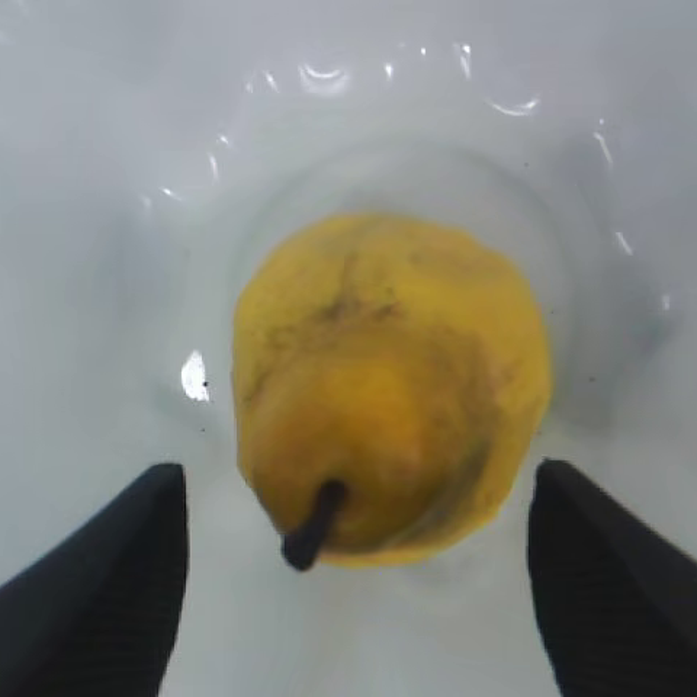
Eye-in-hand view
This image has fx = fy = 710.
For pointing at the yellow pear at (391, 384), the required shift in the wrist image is up.
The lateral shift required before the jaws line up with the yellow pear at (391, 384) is 5 millimetres to the right.
